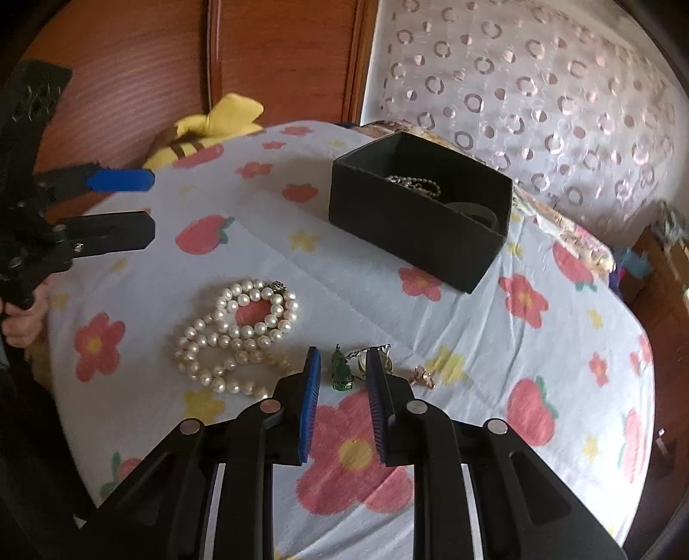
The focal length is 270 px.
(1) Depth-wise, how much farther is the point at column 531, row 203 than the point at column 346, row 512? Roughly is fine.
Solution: Around 83cm deeper.
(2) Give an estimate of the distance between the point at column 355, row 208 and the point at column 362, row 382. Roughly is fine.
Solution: They're about 12cm apart.
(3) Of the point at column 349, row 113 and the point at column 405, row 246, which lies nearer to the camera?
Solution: Pretty sure it's the point at column 405, row 246.
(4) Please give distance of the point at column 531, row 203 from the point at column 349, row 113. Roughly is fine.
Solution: It's about 99cm.
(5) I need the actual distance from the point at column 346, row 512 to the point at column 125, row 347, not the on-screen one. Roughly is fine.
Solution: Just about 16cm.
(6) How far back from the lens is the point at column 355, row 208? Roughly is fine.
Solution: About 19cm.
